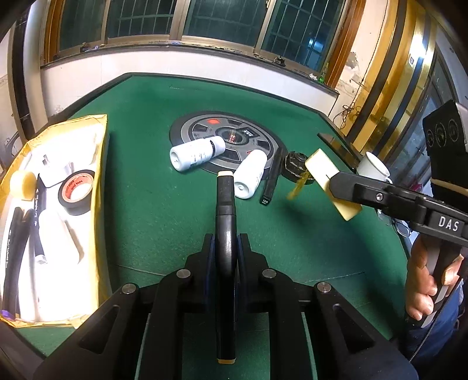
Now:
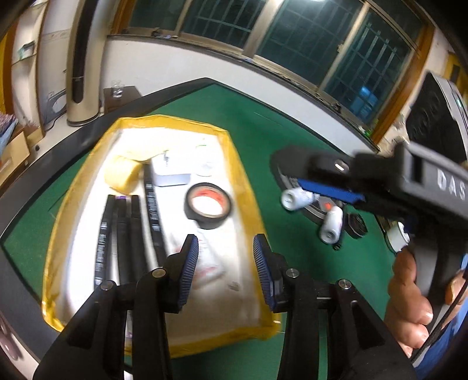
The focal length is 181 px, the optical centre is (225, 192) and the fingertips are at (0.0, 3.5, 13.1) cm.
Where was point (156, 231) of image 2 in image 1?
[35, 227]
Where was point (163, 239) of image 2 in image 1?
[39, 233]
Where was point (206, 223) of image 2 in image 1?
[79, 208]
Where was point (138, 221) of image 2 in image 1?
[25, 223]
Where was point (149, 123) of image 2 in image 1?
[46, 136]
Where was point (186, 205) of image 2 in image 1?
[59, 197]
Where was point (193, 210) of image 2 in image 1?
[64, 200]
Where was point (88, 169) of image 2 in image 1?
[3, 193]
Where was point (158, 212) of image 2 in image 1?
[39, 211]
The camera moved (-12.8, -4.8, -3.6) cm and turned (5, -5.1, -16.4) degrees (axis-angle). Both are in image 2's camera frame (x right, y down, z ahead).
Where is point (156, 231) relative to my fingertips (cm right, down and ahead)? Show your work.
Match in image 1: (35, 227)
Lens distortion: too large to triangulate
Depth ≈ 15.8 cm
Right of the camera ≈ -6.4 cm
Down from the camera ≈ 3.7 cm
From the fingertips = (right, down, depth) − fingertips = (-6.4, 3.7, 15.8) − (0.0, 3.5, 13.1) = (-6.4, 0.2, 2.7) cm
Is that point where the fingertips would close? no
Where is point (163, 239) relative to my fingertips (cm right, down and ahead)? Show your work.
Match in image 1: (39, 233)
Lens distortion: too large to triangulate
Depth ≈ 15.7 cm
Right of the camera ≈ -5.7 cm
Down from the camera ≈ 4.4 cm
From the fingertips = (right, down, depth) − fingertips = (-5.7, 4.4, 15.7) − (0.0, 3.5, 13.1) = (-5.7, 0.9, 2.6) cm
Is that point where the fingertips would close? no
